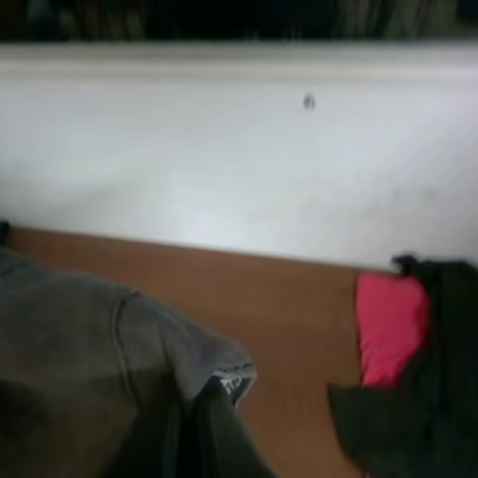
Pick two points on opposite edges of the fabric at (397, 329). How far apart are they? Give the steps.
True span: about 10.5 cm
Opposite edges: (359, 329), (426, 329)
Apparent span = 426 - 359 = 67 px
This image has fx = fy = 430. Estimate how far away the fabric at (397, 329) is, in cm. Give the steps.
Depth = focal length * true span / apparent span = 430 * 10.5 / 67 = 67.4 cm
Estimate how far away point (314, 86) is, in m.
0.591
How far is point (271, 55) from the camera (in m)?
0.592
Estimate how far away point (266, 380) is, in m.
0.676
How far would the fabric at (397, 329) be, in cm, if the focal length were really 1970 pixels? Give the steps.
Depth = focal length * true span / apparent span = 1970 * 10.5 / 67 = 308.7 cm
